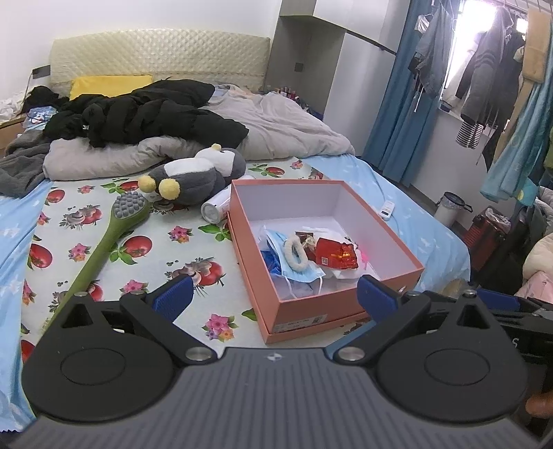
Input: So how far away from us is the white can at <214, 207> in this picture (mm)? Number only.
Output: 600
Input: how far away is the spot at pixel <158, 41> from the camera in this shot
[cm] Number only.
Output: 146.8
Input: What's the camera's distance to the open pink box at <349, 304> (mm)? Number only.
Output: 396
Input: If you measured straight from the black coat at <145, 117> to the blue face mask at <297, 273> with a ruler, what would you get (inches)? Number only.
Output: 27.8
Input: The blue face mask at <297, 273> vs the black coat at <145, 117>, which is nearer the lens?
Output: blue face mask
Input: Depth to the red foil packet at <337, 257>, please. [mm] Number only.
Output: 502
